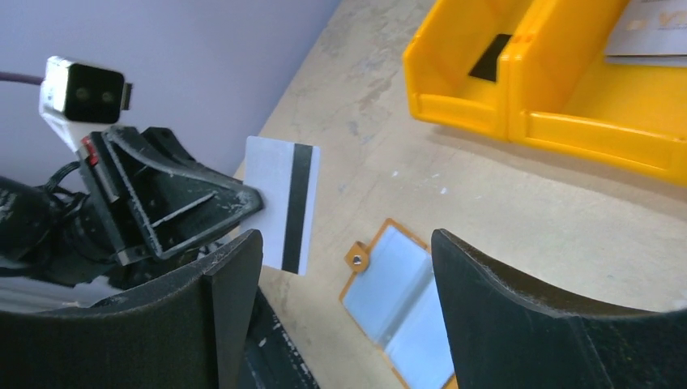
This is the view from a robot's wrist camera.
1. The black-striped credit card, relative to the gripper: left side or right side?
Left
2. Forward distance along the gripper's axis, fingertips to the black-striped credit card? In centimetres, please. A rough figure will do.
6 cm
